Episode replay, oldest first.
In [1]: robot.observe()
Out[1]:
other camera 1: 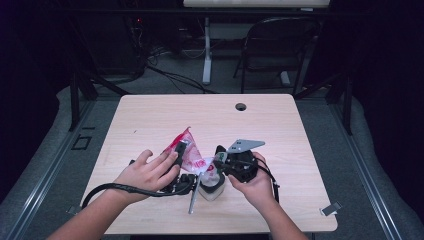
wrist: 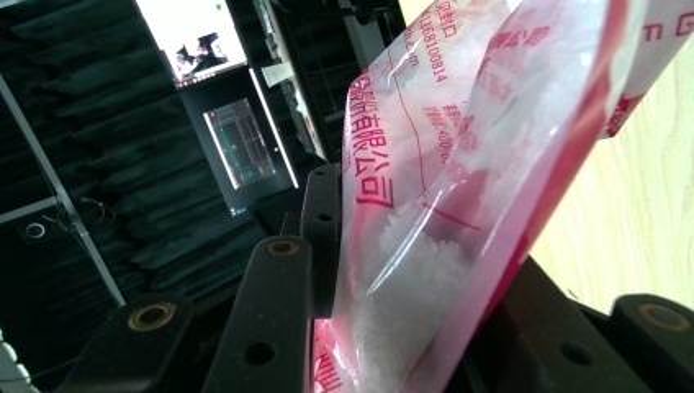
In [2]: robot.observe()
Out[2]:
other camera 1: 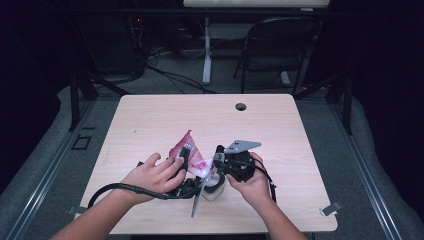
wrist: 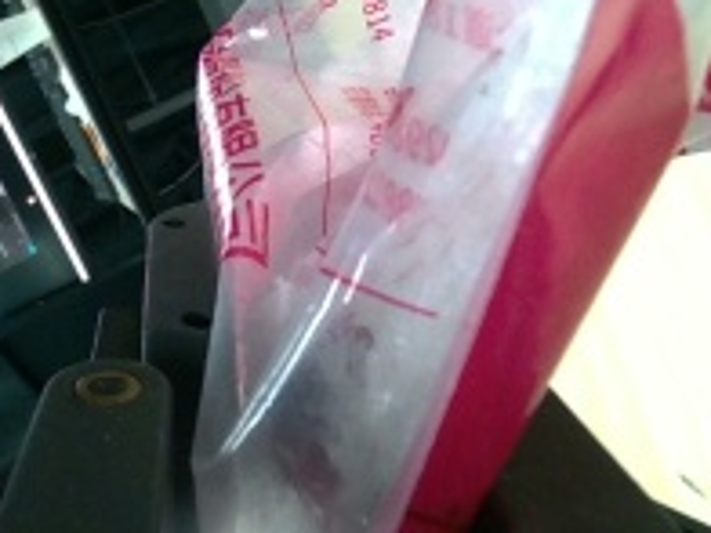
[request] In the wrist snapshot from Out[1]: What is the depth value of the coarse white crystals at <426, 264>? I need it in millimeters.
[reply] It's 70 millimetres away.
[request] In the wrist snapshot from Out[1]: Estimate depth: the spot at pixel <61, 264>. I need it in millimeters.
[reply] Maybe 2096 millimetres.
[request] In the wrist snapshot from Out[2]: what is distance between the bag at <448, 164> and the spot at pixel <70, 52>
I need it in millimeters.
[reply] Around 1264 millimetres, point to point.
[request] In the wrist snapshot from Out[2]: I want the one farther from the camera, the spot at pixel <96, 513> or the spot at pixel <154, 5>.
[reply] The spot at pixel <154, 5> sits farther back.
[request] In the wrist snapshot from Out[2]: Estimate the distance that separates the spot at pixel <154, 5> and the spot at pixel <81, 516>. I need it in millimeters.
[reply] Roughly 1998 millimetres.
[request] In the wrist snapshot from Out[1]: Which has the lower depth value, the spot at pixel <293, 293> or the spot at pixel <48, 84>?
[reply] It looks like the spot at pixel <293, 293> is nearer.
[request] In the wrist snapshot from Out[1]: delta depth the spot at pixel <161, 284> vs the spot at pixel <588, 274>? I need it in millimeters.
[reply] Approximately 1880 millimetres.
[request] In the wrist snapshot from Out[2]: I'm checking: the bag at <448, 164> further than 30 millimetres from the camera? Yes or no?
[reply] yes
